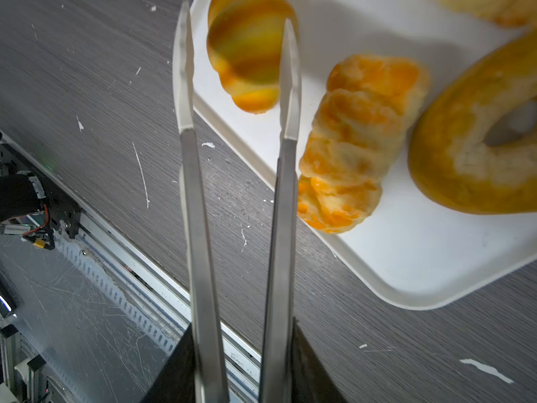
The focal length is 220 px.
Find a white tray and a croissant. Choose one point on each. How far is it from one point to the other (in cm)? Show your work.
White tray: pixel (422, 252), depth ≈ 18.1 cm
Croissant: pixel (377, 87), depth ≈ 13.3 cm
Gap in the image plane ≈ 12.1 cm
Depth gap = 18.1 - 13.3 = 4.8 cm
Straight-line distance = √(gap in the image plane² + depth gap²) = √(12.1² + 4.8²) = 13.0 cm
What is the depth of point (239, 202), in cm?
24.0
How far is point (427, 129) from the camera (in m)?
0.138
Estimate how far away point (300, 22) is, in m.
0.175
